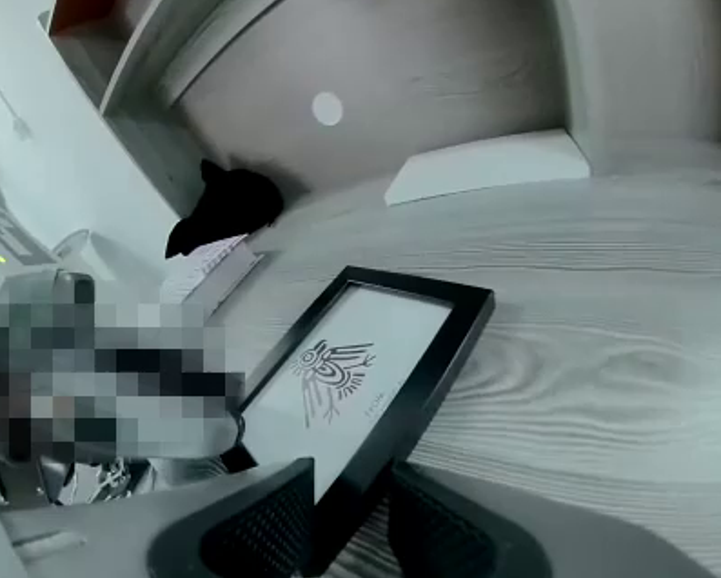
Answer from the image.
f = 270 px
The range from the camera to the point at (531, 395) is 10 centimetres.
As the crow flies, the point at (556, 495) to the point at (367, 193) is 35 centimetres.
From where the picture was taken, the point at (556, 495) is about 7 centimetres away.
